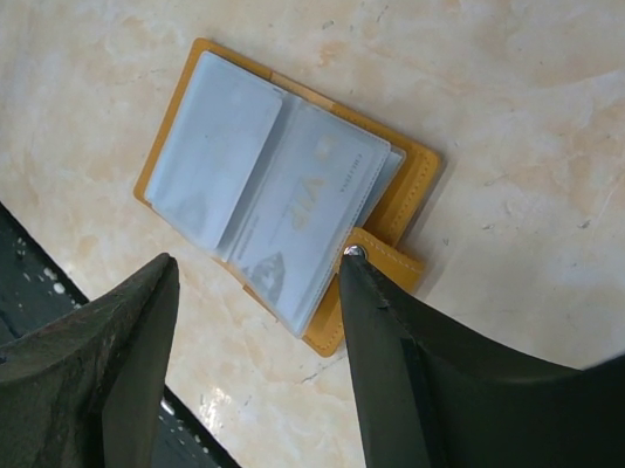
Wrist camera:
* **the thin silvery card located at x=327, y=163 longest visible dimension:** 0.092m.
* **dist the thin silvery card located at x=327, y=163 to the card holder located at x=378, y=235:** 0.039m.
* **the thin silvery card located at x=327, y=163 distance to camera:** 0.226m.
